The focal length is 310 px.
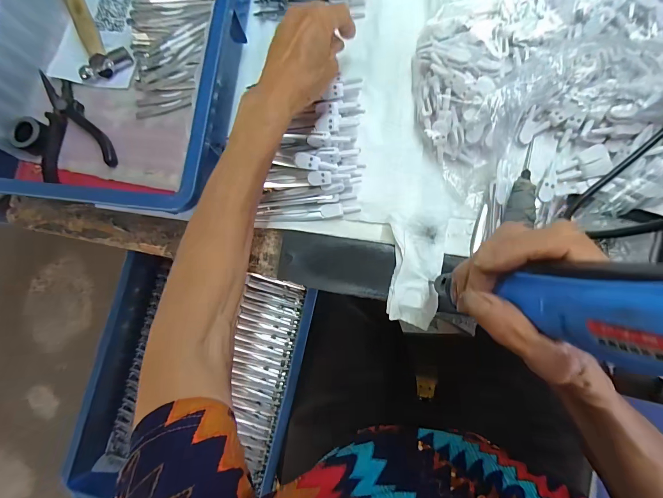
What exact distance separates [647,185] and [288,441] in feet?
1.590

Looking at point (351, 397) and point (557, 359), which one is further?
point (351, 397)

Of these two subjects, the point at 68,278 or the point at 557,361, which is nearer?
the point at 557,361

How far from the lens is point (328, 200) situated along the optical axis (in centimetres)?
32.7

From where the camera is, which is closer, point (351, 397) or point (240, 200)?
point (240, 200)

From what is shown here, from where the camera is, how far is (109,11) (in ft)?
1.275

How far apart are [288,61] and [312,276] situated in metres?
0.190

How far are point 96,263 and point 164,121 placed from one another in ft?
3.753

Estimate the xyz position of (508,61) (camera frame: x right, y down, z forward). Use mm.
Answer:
(170, -180, 300)

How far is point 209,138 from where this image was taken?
29.5cm

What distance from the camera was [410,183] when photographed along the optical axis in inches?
12.67

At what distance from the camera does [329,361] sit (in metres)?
0.412

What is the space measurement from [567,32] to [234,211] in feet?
1.151

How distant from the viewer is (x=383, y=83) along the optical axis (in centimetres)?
34.4

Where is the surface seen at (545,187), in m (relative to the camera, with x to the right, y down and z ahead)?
(0.209, -0.060, 0.306)

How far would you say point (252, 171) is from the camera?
239 mm

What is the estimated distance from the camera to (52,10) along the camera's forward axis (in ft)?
1.303

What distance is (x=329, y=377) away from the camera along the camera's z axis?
40.9 centimetres

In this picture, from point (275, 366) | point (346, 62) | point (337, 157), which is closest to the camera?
point (337, 157)

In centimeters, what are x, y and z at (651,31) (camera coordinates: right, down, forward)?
(28.9, -19.7, 28.3)

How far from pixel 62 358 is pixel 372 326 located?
52.01 inches

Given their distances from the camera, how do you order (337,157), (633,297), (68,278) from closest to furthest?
1. (633,297)
2. (337,157)
3. (68,278)

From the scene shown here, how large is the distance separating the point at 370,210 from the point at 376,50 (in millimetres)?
182
